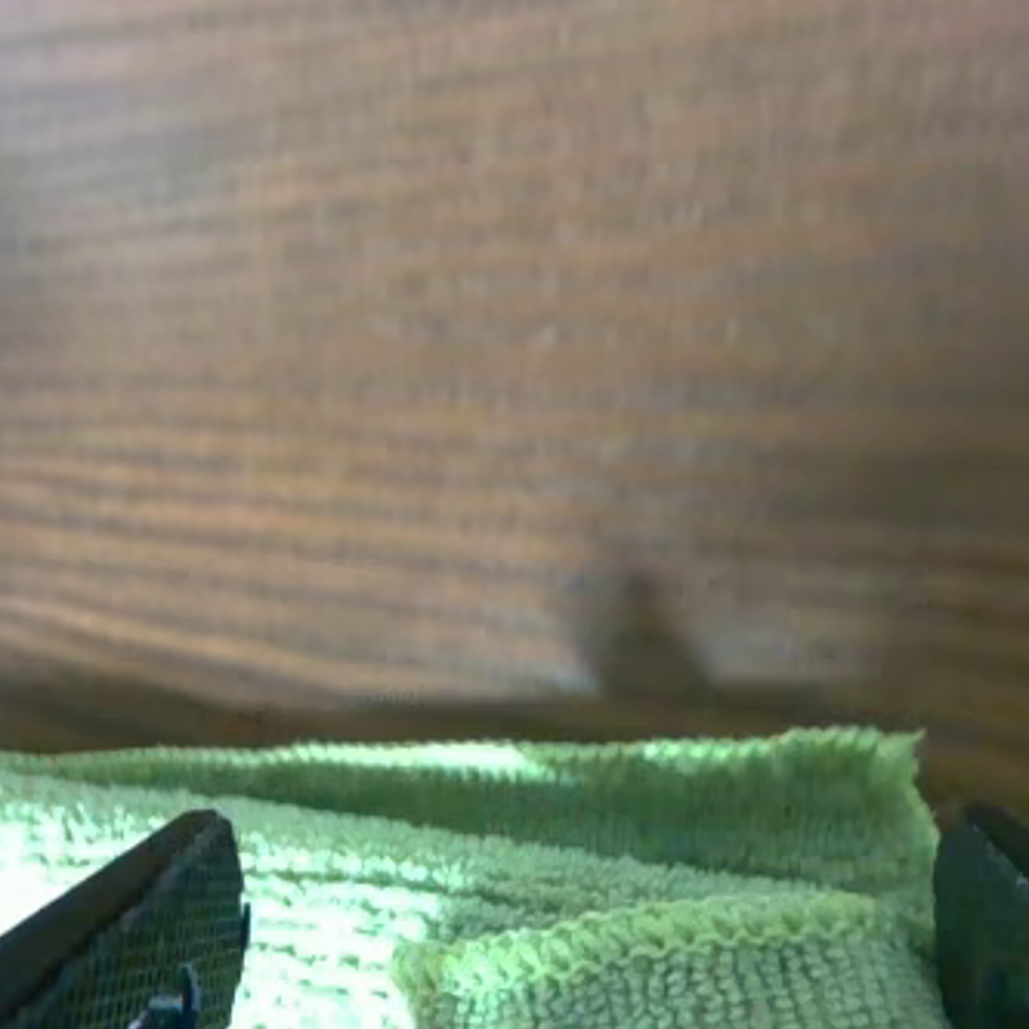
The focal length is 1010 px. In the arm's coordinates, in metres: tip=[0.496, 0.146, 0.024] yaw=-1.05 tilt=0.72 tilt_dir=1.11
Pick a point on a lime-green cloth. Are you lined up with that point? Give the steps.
Lime-green cloth: pixel (526, 971)
Spot straight below the gripper: (679, 840)
Error right in the picture ≈ -0.008 m
Error up in the picture ≈ -0.010 m
Picture right, in the arm's axes = (cos(yaw), sin(yaw)) = (cos(-1.05), sin(-1.05)) = (0.498, -0.867)
Picture up, in the arm's axes = (-sin(yaw), cos(yaw)) = (0.867, 0.498)
Move = error right × picture right + error up × picture up = -0.008 × (0.498, -0.867) + (-0.010) × (0.867, 0.498) = (-0.013, 0.002) m
Goal = tip + move = (0.496, 0.146) + (-0.013, 0.002) = (0.483, 0.148) m
Distance to move = √((-0.013)² + 0.002²) = 0.013 m
Lined up (within 0.02 m)? 0.013 < 0.02, so yes
